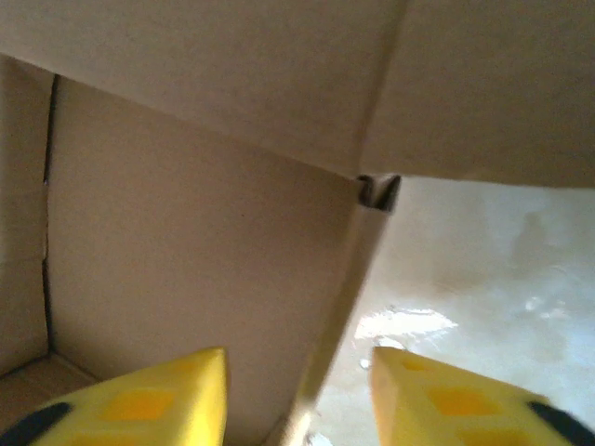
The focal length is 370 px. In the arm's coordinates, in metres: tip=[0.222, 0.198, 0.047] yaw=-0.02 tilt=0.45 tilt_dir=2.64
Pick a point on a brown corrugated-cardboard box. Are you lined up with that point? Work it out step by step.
Brown corrugated-cardboard box: at (209, 223)
Where the gripper would land: (342, 303)
Error right in the picture ~ -0.052 m
Error up in the picture ~ 0.024 m
Picture right, in the arm's axes = (cos(yaw), sin(yaw)) = (cos(-0.02), sin(-0.02)) = (1.000, -0.020)
Picture up, in the arm's axes = (-sin(yaw), cos(yaw)) = (0.020, 1.000)
Move = error right * picture right + error up * picture up = -0.052 * (1.000, -0.020) + 0.024 * (0.020, 1.000) = (-0.052, 0.025) m
Goal = tip + move = (0.222, 0.198) + (-0.052, 0.025) = (0.170, 0.223) m
Distance to move = sqrt((-0.052)**2 + 0.025**2) = 0.058 m
Lined up (within 0.02 m)? 0.058 >= 0.02, so no
